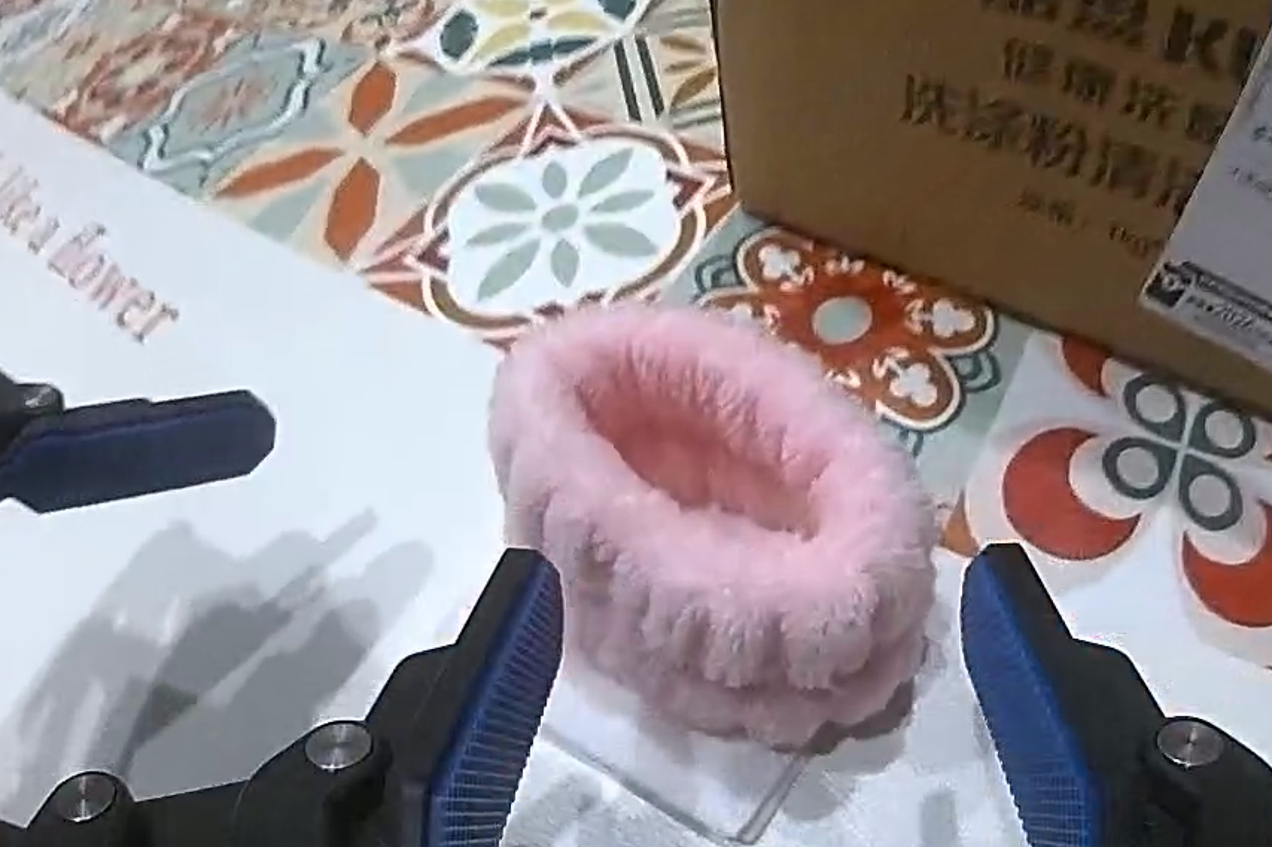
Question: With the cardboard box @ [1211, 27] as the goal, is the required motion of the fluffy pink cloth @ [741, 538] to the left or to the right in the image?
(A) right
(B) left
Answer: A

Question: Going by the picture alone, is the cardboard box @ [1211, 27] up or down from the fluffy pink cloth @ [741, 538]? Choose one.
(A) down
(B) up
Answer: B

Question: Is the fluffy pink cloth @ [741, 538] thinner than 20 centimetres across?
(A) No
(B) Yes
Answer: B

